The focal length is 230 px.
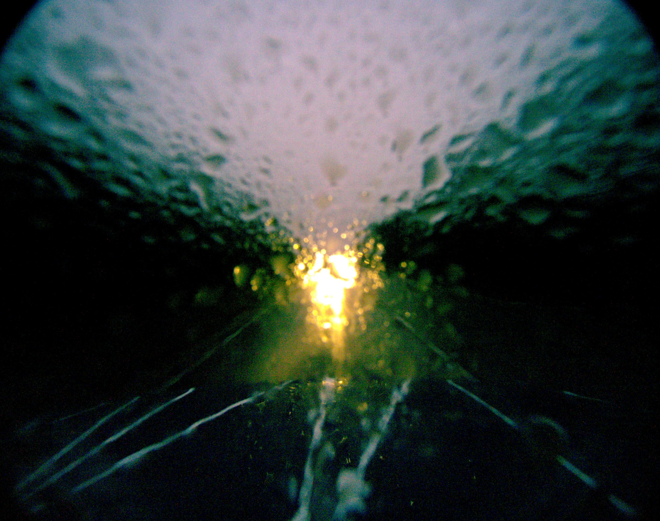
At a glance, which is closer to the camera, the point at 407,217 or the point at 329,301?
the point at 329,301

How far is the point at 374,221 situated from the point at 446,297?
63979mm

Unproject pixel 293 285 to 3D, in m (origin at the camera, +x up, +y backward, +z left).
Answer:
(-1.57, -16.66, 2.68)

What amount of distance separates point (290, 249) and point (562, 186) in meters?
39.8

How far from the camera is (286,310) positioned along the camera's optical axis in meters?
8.00

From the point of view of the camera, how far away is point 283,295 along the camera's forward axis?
11.7m

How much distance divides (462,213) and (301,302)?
19.8 meters

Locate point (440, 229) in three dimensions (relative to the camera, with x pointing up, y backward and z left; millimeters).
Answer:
(3767, -25850, -12219)

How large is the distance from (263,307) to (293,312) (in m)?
1.85

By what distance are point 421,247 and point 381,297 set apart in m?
21.5

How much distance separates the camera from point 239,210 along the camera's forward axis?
146 ft

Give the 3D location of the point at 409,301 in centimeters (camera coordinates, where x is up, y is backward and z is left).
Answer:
(-149, -899, -304)

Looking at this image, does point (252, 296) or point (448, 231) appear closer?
point (252, 296)

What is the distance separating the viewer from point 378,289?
12.7 m

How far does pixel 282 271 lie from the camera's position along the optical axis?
34.6m

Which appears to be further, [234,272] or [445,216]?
[445,216]

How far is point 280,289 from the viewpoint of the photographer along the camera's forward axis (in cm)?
1369

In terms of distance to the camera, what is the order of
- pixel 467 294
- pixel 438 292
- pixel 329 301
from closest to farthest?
pixel 329 301 → pixel 467 294 → pixel 438 292

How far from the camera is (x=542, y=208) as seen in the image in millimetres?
12053

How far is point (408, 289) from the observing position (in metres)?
12.5

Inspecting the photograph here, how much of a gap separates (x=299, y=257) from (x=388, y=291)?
41.1 m

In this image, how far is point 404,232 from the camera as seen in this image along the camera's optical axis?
3909 centimetres

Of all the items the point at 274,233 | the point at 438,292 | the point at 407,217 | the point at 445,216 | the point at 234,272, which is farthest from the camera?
the point at 274,233
